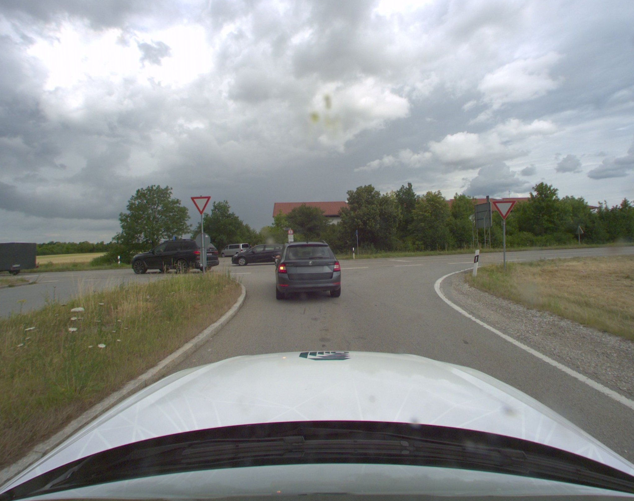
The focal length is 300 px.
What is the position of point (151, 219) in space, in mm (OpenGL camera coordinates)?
(-18106, 3394, -33276)

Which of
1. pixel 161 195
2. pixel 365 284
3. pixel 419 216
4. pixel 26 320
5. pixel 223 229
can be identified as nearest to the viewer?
pixel 26 320

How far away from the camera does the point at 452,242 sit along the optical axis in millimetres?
35407

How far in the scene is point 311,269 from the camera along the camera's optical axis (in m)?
7.20

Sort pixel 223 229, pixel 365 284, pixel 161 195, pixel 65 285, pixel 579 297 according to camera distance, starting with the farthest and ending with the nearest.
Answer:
pixel 223 229
pixel 161 195
pixel 65 285
pixel 365 284
pixel 579 297

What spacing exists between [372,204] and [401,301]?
31303 millimetres

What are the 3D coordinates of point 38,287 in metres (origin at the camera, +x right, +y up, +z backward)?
(-10.72, -1.40, -11.91)

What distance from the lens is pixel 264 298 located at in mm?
7991

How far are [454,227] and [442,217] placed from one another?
13.8ft

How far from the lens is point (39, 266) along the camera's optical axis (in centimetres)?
2223

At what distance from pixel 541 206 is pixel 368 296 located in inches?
1620

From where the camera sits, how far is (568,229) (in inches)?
1592

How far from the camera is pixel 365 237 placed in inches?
1448

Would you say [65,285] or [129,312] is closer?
[129,312]

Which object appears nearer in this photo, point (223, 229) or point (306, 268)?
point (306, 268)

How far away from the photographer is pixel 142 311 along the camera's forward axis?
18.7 feet

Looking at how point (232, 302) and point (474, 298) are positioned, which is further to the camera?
point (474, 298)

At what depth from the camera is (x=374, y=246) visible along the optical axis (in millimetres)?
38421

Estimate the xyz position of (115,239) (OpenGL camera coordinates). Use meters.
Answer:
(-21.47, 1.23, -32.56)

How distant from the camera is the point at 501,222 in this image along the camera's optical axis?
4032 cm

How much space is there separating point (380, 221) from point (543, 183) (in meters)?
22.7

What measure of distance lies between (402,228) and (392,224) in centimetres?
883

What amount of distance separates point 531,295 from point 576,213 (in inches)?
1814
